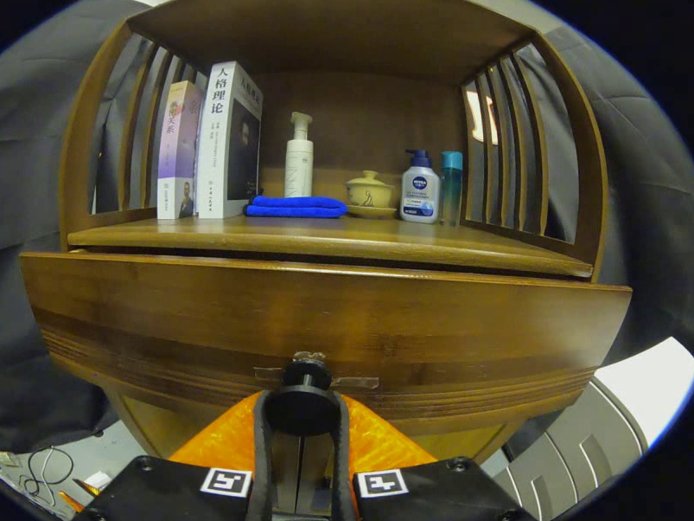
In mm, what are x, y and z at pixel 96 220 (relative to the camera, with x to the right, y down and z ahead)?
(-285, -64, 230)

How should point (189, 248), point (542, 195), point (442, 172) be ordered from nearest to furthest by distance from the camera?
point (189, 248) < point (542, 195) < point (442, 172)

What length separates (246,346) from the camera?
0.142 metres

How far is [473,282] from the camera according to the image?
14.5 cm

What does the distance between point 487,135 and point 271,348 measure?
48.9 centimetres

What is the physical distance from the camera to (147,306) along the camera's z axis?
137 millimetres

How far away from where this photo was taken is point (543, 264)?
0.189 meters

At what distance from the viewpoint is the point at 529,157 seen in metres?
0.297

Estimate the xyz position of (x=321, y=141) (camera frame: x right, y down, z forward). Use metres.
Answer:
(-0.041, -0.265, 0.504)

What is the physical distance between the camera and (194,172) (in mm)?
347

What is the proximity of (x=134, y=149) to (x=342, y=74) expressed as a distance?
43.1cm

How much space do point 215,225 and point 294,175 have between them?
0.206m

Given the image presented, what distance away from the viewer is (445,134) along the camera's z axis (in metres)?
0.497

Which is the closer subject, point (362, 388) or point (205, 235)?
point (362, 388)

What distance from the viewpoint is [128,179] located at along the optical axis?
0.918 ft

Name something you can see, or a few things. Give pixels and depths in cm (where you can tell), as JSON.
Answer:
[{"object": "round knob", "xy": [302, 403]}, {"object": "countertop", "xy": [318, 234]}, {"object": "drawer", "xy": [318, 308], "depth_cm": 14.1}]

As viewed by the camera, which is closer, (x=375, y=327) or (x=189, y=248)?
(x=375, y=327)

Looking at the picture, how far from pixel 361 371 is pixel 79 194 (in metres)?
0.333
